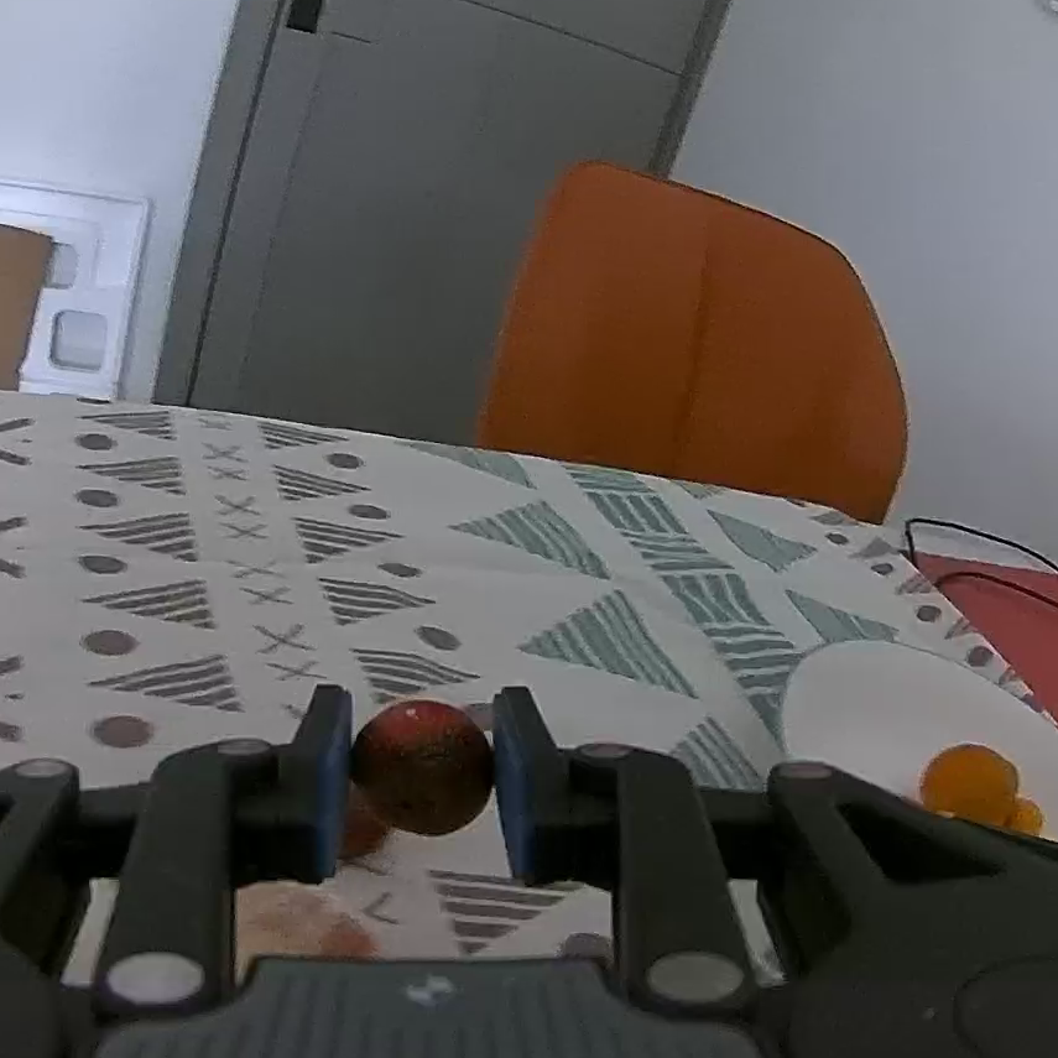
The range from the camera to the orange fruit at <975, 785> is 31cm.
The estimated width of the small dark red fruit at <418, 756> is 2cm.
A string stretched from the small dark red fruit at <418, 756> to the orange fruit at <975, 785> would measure 30cm.
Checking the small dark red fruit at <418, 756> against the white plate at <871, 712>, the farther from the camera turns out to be the white plate.
